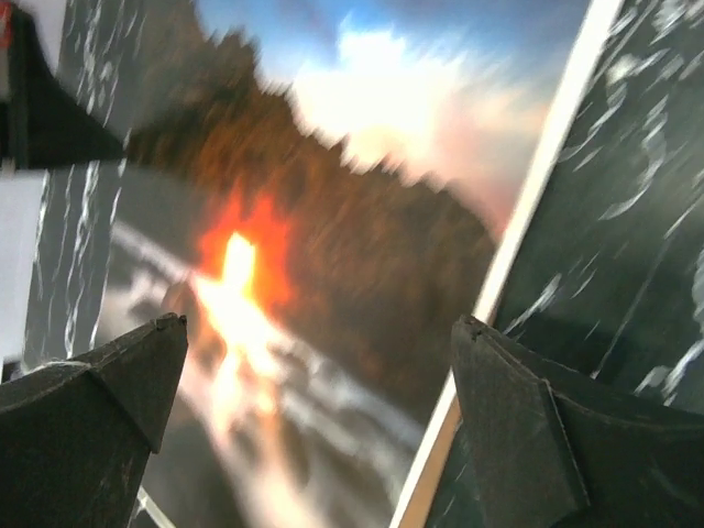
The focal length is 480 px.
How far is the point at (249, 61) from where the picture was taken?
11.1 inches
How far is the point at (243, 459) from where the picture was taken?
11.7 inches
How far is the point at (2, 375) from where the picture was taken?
21.3 inches
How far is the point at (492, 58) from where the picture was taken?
7.7 inches
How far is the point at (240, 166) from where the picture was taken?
11.4 inches
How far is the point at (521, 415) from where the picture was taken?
3.7 inches
